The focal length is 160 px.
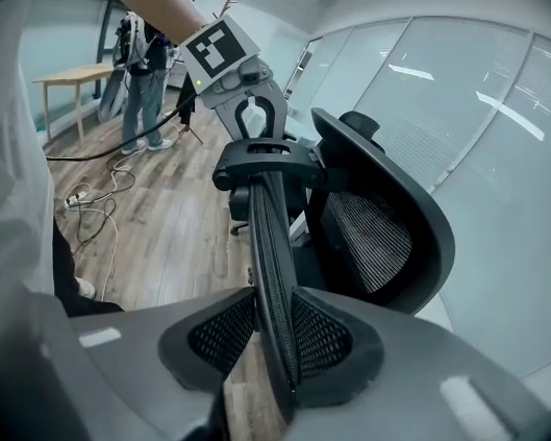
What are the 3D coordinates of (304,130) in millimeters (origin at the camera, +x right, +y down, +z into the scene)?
(342, -1056, 1684)

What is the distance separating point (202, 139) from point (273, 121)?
8.092ft

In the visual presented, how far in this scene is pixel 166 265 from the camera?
0.955 meters

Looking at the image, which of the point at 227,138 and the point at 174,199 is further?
the point at 227,138

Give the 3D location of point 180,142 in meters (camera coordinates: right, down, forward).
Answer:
(-1.322, -1.073, 1.863)

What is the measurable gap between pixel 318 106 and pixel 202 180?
2009 millimetres

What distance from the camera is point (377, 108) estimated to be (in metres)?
1.117

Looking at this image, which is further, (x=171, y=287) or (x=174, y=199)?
(x=174, y=199)

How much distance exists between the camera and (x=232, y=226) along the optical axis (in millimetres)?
1371

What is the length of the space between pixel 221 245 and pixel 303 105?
2803mm

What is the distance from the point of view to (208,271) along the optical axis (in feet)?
3.529

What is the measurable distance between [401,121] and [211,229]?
180.7 centimetres

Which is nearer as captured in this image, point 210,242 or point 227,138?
point 210,242

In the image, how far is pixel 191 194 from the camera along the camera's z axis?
1.423 metres

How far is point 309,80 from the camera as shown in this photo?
2390 mm

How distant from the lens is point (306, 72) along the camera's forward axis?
2572mm

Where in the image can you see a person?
[143,69]

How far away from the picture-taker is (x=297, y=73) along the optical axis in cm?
321.2
